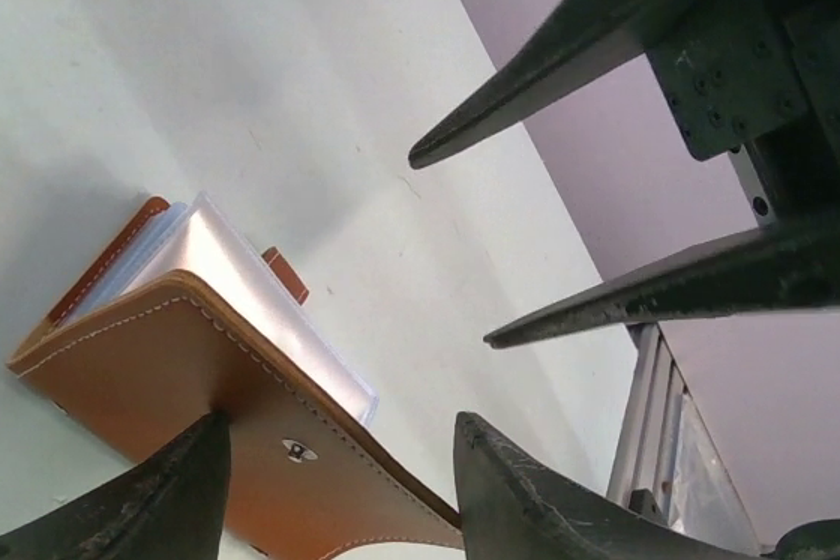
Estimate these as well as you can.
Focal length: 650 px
The card holder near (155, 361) is at a depth of 13.4 cm.
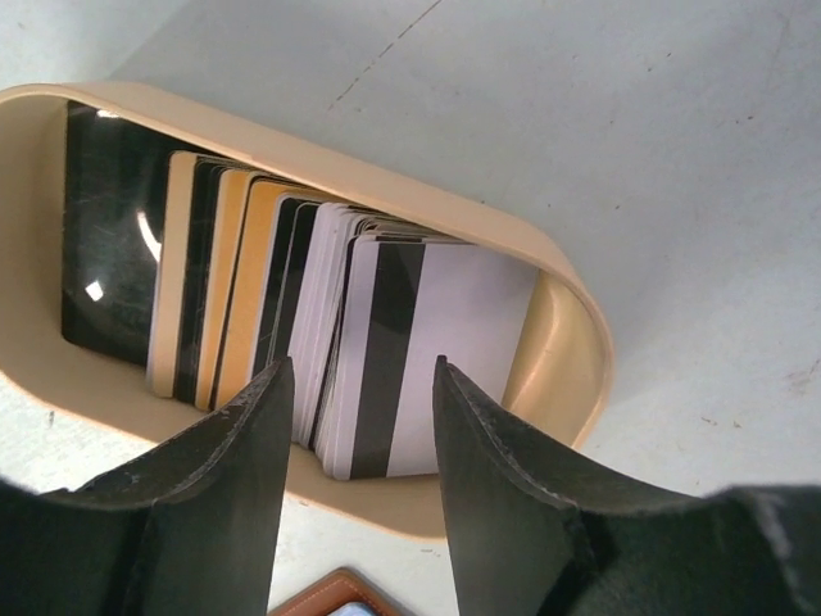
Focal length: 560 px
The tan tray near (5, 157) is at a depth of 15.9 cm.
